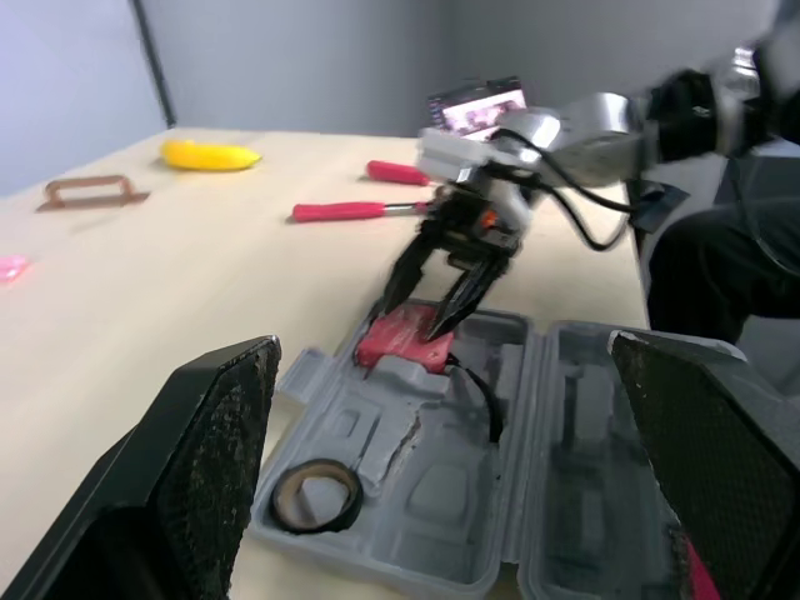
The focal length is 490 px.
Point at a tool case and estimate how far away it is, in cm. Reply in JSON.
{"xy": [559, 500], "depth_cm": 23.5}
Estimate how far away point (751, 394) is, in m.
0.066
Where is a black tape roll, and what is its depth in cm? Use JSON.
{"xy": [320, 468], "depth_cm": 25.1}
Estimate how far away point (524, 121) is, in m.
0.341
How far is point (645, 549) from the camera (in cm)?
21.0
